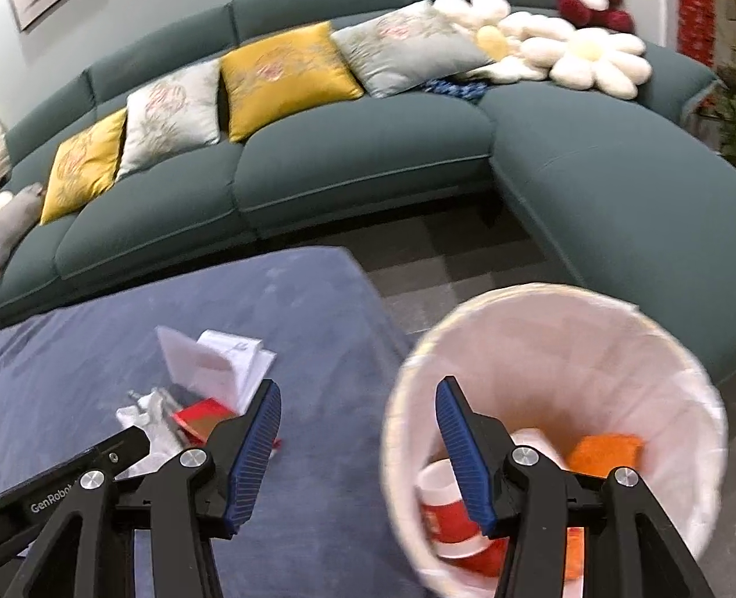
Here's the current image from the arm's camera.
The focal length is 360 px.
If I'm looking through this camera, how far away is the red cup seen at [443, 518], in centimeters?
26.2 centimeters
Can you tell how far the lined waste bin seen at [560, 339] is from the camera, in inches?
11.1 inches
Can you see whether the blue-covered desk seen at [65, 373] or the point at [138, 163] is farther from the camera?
the point at [138, 163]
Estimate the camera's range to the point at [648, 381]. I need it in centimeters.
22.6 centimeters
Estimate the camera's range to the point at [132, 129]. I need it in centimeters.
99.2 centimeters
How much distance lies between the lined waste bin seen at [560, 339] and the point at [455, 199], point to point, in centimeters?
98.8 centimeters
